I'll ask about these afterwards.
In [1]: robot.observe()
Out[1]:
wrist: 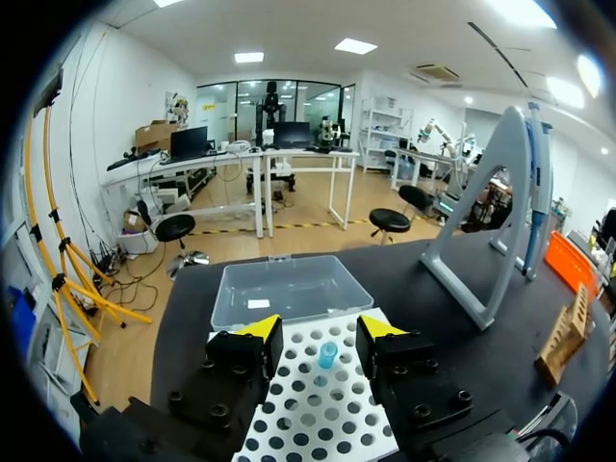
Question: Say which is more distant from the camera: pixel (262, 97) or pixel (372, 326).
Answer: pixel (262, 97)

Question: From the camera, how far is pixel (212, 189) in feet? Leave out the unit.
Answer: 9.5

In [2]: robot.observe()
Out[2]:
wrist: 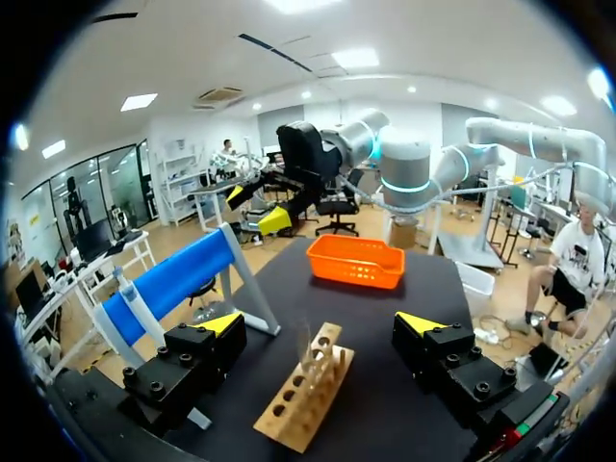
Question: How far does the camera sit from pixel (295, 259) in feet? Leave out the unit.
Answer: 2.5

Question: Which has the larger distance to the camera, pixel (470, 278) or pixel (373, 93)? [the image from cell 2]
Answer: pixel (373, 93)

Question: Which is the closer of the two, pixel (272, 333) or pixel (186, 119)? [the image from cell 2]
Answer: pixel (272, 333)

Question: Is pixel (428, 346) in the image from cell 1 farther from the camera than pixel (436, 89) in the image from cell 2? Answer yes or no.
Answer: no

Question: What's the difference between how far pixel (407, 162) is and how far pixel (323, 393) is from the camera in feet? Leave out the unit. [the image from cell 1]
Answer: 12.1

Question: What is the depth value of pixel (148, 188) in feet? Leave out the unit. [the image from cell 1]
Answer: 6.0

